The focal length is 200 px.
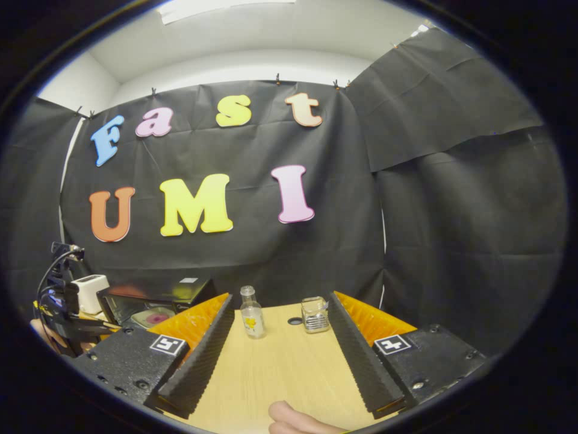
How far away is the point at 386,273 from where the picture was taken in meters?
0.824

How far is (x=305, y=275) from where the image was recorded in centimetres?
83.0

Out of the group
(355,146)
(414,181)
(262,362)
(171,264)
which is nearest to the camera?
(262,362)

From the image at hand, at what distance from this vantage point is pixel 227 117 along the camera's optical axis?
86.0 centimetres

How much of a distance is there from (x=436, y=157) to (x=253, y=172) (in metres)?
0.781

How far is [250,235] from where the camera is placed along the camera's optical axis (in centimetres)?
81.8

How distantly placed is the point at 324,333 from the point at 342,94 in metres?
1.404

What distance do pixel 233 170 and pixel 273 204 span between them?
26.3 cm

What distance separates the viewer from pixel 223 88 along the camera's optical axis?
86.8 cm

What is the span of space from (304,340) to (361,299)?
0.523m

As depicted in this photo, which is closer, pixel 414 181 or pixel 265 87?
pixel 414 181

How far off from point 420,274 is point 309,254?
509 millimetres

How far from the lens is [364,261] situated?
2.812ft

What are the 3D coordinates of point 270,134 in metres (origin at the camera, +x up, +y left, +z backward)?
(0.472, 0.088, -0.890)

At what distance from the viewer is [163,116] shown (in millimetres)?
772

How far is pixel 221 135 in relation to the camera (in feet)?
2.790

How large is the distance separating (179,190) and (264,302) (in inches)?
27.82

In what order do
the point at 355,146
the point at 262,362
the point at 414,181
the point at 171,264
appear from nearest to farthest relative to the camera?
the point at 262,362, the point at 414,181, the point at 171,264, the point at 355,146

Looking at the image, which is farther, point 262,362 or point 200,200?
point 200,200

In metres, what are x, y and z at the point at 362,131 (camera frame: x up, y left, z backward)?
(0.538, -0.410, -0.915)

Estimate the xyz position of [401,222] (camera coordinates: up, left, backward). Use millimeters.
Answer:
(-22, -494, -738)

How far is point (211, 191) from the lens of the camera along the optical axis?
0.818 meters

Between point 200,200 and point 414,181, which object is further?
point 200,200
